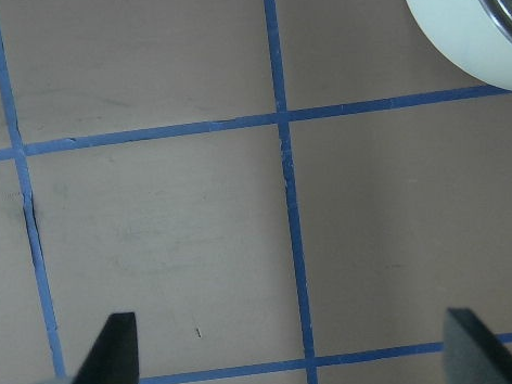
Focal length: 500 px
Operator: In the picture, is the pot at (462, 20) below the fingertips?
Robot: No.
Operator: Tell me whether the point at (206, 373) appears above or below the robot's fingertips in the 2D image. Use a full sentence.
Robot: In the 2D image, the point at (206, 373) is below the robot's fingertips.
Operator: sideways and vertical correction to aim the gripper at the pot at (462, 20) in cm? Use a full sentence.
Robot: Lining up the fingers on the pot at (462, 20) means moving them 13.3 cm right and 12.0 cm up.
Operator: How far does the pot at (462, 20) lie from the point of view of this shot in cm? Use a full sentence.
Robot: The estimated depth of the pot at (462, 20) from the camera is 33.7 cm.
